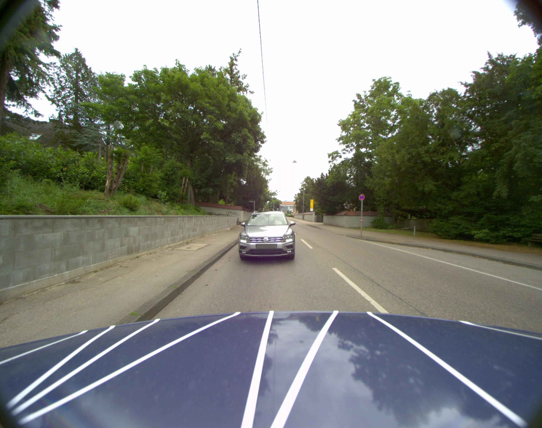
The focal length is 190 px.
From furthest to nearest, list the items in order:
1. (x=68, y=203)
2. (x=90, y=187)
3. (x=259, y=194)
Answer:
(x=259, y=194) → (x=90, y=187) → (x=68, y=203)

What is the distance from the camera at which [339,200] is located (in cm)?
2303

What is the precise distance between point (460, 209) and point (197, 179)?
64.2 ft

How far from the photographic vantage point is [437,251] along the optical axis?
8952 mm

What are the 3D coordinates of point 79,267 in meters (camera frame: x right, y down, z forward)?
(-3.91, 1.04, 3.87)

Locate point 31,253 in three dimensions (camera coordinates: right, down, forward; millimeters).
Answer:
(-3906, 606, 3084)

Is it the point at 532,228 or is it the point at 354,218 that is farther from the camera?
the point at 354,218

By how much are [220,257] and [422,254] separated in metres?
8.75

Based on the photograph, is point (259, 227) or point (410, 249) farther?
point (410, 249)

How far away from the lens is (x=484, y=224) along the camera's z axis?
10561 millimetres

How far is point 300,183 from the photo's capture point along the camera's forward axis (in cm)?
6278

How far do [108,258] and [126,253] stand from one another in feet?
1.86

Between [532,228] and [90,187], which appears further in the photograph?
[532,228]

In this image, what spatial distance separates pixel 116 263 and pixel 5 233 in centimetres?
220

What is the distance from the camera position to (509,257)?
7.72 meters

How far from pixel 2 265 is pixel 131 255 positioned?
2555mm

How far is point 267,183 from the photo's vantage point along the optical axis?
36099mm

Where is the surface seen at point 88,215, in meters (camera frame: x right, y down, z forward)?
(-5.72, -0.03, 5.94)

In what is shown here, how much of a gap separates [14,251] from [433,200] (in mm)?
18545

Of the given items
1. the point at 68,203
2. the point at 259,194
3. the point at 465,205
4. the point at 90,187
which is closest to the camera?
the point at 68,203

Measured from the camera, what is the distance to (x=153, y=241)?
6.25m

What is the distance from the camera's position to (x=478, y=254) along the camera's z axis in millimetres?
8208

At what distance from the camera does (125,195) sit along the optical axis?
9.68 meters
